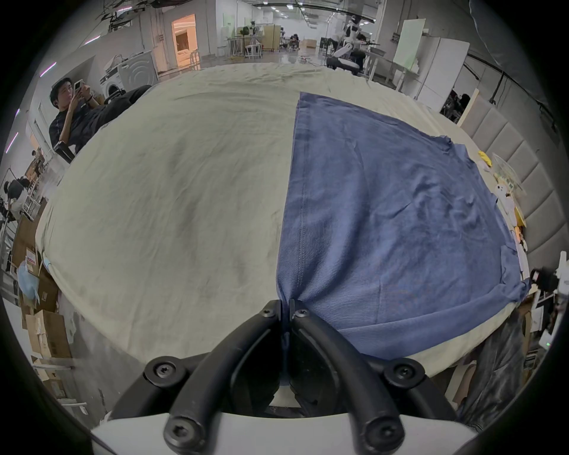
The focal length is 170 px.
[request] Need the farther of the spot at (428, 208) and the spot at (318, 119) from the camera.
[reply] The spot at (318, 119) is the more distant one.
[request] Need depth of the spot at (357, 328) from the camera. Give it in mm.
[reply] Roughly 136 mm from the viewpoint.
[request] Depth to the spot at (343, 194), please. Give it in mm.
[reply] Roughly 196 mm from the viewpoint.
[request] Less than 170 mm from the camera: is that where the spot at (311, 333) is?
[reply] yes
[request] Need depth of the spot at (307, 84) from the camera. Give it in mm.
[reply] Roughly 374 mm.
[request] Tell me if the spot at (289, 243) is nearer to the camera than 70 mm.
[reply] no
